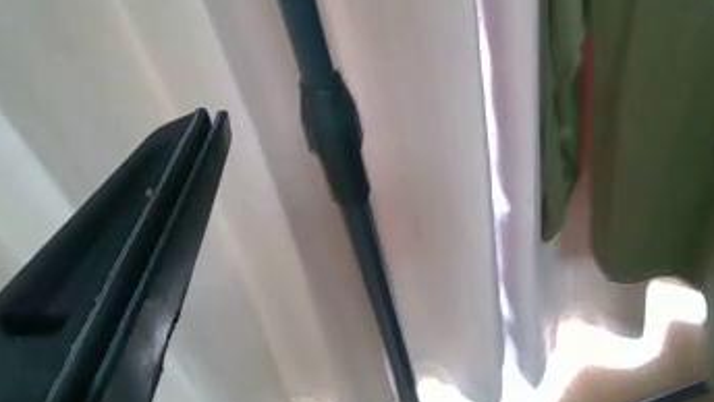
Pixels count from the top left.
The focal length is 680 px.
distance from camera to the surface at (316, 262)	73.0 cm
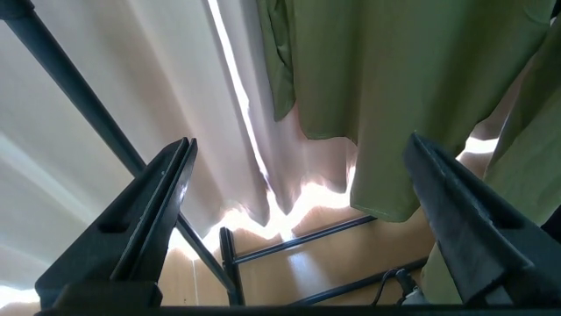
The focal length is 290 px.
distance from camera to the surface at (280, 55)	50.1 cm
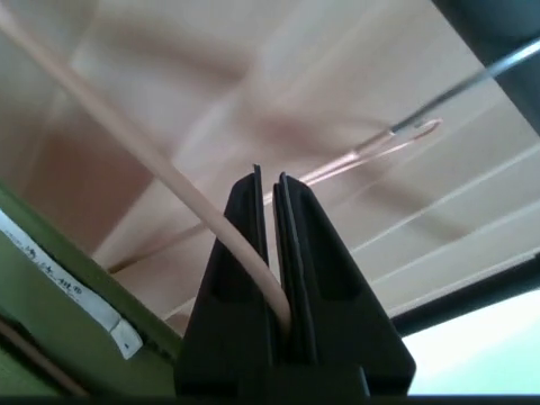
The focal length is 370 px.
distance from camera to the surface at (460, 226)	64.0 cm
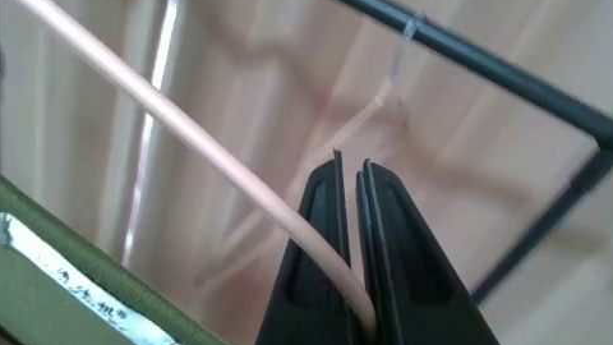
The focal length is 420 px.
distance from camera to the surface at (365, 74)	56.2 cm
